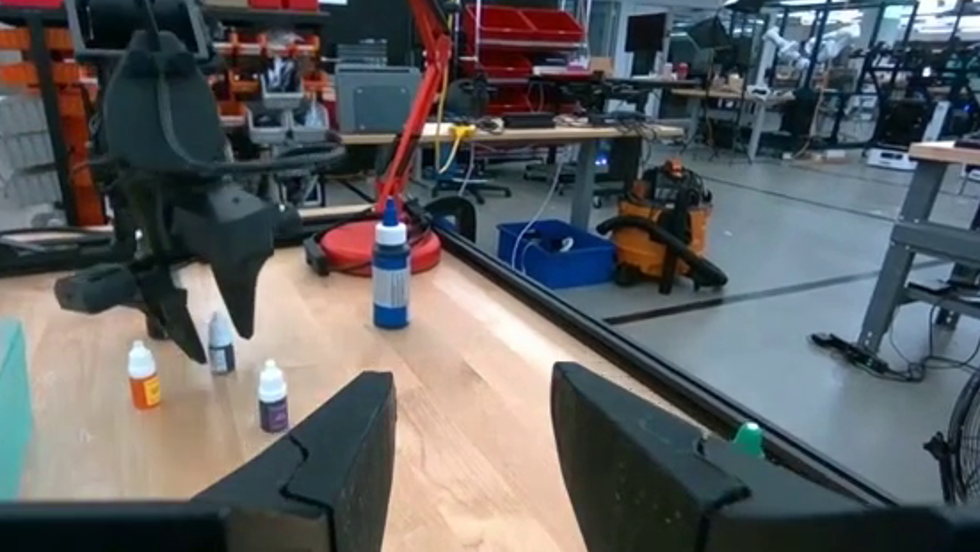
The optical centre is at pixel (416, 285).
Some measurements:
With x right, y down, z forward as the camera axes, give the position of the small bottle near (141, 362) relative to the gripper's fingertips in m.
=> (-0.204, 0.035, 0.291)
